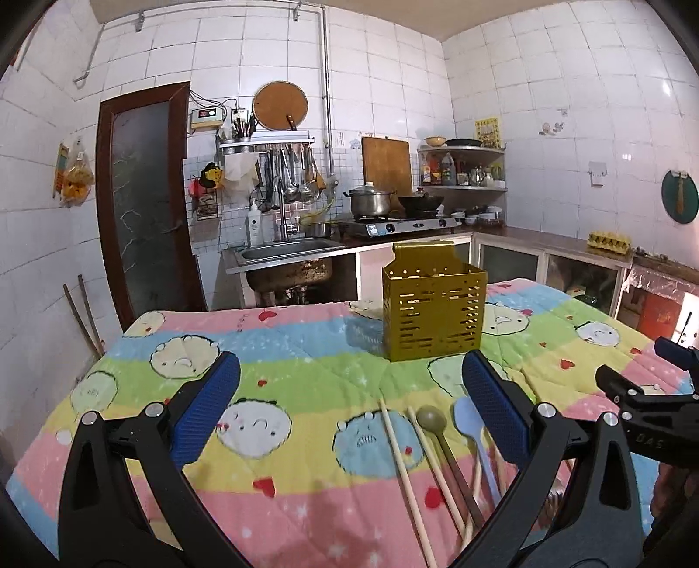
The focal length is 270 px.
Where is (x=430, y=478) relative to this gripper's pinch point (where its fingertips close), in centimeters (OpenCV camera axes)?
(7.5, 15.0, 6.0)

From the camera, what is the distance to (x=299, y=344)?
446 mm

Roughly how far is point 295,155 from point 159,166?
0.88 meters

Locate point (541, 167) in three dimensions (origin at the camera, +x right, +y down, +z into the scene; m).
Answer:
(1.467, -0.851, 1.554)

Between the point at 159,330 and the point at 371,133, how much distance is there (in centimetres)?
188.3

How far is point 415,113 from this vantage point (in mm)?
1945

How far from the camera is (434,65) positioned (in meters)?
1.92

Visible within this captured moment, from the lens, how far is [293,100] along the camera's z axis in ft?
4.83

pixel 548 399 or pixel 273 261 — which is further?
pixel 273 261

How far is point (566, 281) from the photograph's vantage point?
4.132ft

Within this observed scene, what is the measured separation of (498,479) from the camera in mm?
170

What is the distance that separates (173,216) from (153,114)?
701 mm

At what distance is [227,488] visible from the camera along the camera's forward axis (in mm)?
178

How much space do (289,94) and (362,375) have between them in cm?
177.5

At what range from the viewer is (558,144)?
134.8cm

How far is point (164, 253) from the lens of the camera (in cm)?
137.6

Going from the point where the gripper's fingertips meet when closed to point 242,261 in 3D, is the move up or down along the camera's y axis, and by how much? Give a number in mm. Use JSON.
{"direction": "up", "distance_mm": 111}

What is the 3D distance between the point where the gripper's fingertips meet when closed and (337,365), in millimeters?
272

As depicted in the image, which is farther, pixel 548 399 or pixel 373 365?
pixel 373 365

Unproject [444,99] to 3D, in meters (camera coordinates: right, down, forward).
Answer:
(0.905, -1.706, 2.057)

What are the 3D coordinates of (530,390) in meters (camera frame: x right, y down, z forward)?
(0.240, 0.149, 0.276)

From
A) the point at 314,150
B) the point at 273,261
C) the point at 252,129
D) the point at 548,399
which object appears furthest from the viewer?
the point at 314,150

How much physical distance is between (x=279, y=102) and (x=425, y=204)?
1166mm

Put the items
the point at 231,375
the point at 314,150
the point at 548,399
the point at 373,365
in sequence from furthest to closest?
the point at 314,150
the point at 373,365
the point at 548,399
the point at 231,375

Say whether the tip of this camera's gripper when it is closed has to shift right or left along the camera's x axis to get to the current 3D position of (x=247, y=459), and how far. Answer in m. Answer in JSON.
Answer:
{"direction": "left", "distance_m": 0.105}

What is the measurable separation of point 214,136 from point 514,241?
1.93 m
